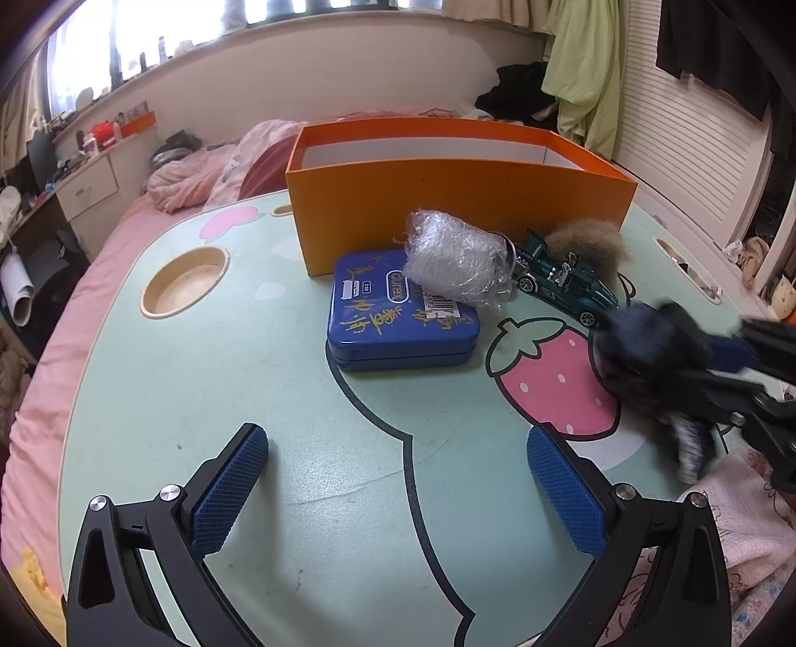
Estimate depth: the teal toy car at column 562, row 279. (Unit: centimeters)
15.1
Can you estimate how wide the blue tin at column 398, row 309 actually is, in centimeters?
6.1
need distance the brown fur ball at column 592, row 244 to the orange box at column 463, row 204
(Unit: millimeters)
78
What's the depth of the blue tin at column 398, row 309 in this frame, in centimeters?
12.8
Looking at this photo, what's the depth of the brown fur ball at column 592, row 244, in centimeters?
14.3
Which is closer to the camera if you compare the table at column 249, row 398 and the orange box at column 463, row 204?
table
